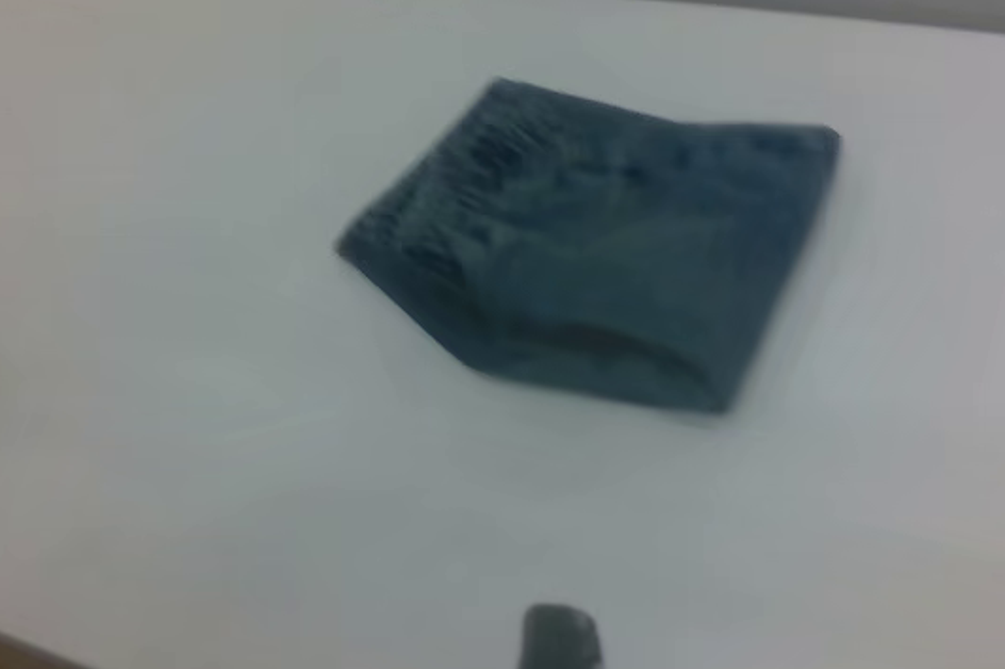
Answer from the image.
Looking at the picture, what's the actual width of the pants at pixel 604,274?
Something like 10.6 inches.
